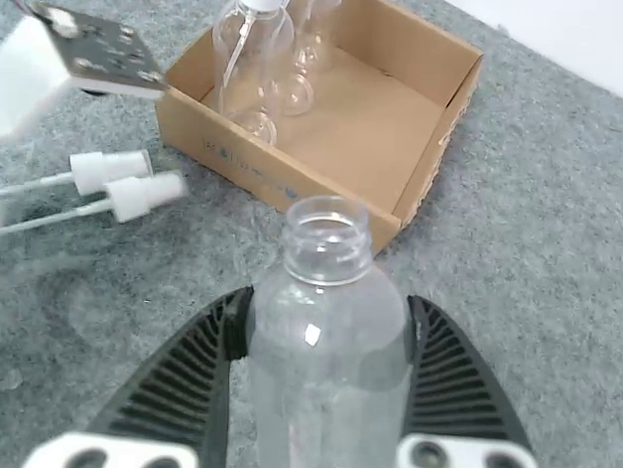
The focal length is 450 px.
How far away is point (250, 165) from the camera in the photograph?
25.9 centimetres

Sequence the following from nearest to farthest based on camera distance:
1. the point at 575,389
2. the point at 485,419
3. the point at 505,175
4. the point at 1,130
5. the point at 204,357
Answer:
the point at 485,419, the point at 204,357, the point at 1,130, the point at 575,389, the point at 505,175

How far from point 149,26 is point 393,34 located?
0.19 meters

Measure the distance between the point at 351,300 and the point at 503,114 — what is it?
0.31 m

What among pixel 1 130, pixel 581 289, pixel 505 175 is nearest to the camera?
pixel 1 130

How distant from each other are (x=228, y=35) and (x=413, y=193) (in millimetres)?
135

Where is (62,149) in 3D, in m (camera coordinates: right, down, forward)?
(-0.155, -0.053, 0.282)

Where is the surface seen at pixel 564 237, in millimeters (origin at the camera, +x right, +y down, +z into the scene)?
(182, 3, 319)

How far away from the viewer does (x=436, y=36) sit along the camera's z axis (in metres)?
0.31

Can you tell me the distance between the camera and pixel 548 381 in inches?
10.41

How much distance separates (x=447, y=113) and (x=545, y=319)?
0.16m

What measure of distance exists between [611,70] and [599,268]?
0.19 metres

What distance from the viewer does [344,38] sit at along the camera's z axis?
347mm

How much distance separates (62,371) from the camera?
222mm

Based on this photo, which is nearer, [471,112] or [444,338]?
[444,338]

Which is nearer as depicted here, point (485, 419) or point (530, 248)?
point (485, 419)

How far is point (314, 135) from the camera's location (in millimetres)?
318

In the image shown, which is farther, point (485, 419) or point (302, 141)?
point (302, 141)

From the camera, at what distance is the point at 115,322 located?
23.6 cm

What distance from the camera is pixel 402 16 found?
0.31 metres

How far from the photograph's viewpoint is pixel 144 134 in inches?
11.66

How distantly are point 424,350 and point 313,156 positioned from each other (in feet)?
0.72

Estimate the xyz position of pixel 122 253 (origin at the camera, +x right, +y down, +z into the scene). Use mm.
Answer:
(-106, 11, 254)
